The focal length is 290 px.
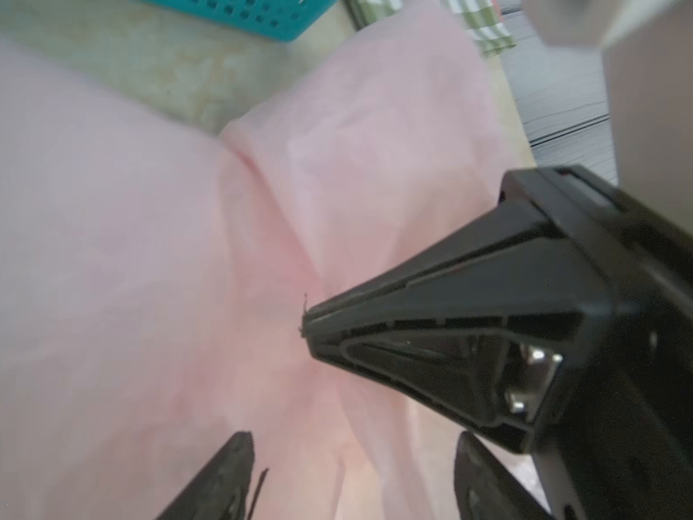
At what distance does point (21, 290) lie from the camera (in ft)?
0.424

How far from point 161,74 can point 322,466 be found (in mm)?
261

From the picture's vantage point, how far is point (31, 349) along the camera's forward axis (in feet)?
0.420

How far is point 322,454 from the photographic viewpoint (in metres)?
0.200

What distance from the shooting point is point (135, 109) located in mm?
170

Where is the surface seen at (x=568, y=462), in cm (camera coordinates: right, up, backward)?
(5.6, -4.8, -7.1)

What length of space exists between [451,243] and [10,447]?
0.638 ft

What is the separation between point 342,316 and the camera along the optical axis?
86 mm

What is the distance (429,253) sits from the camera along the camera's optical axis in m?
0.085

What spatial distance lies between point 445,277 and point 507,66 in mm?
601

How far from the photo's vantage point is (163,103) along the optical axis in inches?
7.07

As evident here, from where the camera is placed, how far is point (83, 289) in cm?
14.1

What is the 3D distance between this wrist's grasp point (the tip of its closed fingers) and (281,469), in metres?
0.122

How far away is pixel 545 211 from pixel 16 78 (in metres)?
0.231

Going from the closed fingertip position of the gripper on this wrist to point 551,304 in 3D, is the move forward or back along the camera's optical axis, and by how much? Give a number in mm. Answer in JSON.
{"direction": "back", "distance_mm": 34}

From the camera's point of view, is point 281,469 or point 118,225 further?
point 281,469

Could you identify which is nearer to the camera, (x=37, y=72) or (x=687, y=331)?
(x=687, y=331)

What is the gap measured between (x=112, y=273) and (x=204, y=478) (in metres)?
0.125

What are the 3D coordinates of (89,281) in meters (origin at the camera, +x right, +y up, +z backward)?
(-0.128, -0.010, -0.143)

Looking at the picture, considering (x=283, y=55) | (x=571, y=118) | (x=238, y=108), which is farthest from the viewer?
(x=571, y=118)

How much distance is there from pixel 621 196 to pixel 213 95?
22.0cm

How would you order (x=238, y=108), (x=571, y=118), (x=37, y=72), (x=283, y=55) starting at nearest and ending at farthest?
(x=37, y=72)
(x=238, y=108)
(x=283, y=55)
(x=571, y=118)

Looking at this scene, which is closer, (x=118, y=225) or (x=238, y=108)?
(x=118, y=225)

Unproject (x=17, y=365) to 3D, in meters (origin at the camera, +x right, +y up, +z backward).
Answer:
(-0.145, -0.044, -0.125)

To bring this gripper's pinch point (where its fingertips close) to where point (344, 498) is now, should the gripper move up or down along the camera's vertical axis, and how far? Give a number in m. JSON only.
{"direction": "down", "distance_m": 0.108}

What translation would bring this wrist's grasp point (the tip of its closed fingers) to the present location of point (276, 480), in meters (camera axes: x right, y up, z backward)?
(-0.044, -0.077, -0.086)

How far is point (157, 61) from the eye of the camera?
183 millimetres
